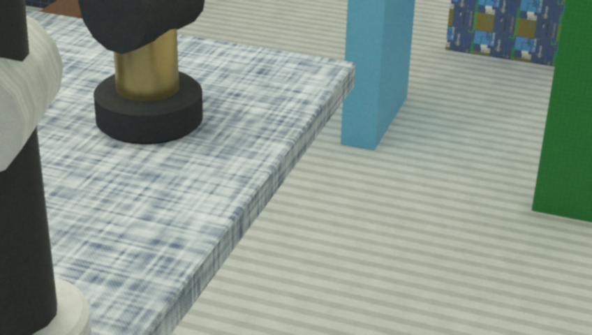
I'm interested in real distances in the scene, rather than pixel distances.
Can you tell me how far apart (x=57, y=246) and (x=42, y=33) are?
23.3 centimetres

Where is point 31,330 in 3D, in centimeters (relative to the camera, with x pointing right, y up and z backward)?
(-16.2, -10.0, -61.5)

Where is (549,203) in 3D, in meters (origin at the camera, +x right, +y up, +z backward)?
(0.621, -0.088, -2.467)

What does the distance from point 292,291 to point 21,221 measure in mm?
1630

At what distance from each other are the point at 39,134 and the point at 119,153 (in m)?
0.085

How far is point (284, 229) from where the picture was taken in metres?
2.399

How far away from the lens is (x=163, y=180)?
0.852 m

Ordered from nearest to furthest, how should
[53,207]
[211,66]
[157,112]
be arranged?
[53,207] → [157,112] → [211,66]

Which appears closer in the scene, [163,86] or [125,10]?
[125,10]

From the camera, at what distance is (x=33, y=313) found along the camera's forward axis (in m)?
0.611

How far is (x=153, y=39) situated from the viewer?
2.861 ft

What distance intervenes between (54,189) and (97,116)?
0.107m

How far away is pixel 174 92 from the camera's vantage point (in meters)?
0.919

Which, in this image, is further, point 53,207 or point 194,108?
point 194,108

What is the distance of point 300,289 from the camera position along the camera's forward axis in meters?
2.191

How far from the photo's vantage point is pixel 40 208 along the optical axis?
0.590 meters

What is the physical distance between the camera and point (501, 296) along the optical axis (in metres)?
2.186

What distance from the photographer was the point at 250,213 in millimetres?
839

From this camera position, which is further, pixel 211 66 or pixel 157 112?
pixel 211 66

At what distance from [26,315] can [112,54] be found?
52.0 cm

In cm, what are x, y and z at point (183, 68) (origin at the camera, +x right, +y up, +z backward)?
(-11.8, 10.4, -105.5)

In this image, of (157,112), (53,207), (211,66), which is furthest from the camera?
(211,66)

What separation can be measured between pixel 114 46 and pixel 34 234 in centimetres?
31.7
